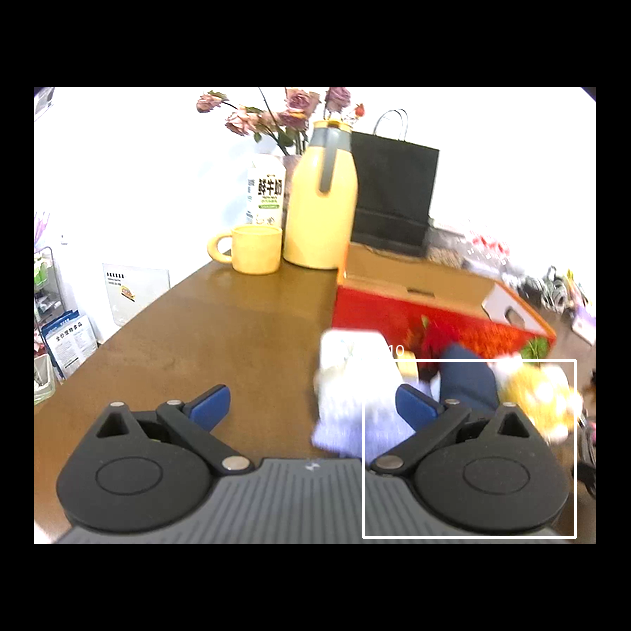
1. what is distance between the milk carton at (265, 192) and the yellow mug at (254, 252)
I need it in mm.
196 mm.
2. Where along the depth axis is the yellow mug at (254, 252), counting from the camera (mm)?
443 mm.
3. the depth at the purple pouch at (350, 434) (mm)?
185 mm.
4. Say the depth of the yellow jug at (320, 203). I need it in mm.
458 mm.
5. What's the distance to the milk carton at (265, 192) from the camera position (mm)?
538 mm.
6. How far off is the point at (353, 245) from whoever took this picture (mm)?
462 mm.
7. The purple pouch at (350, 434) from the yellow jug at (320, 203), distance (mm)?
412 mm.
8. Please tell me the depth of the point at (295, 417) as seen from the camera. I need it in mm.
205 mm.
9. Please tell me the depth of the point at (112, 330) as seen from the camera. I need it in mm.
1074 mm.
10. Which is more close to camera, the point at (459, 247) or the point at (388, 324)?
The point at (388, 324).
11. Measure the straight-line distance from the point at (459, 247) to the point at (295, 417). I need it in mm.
594 mm.
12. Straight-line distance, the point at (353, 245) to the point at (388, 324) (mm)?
231 mm.
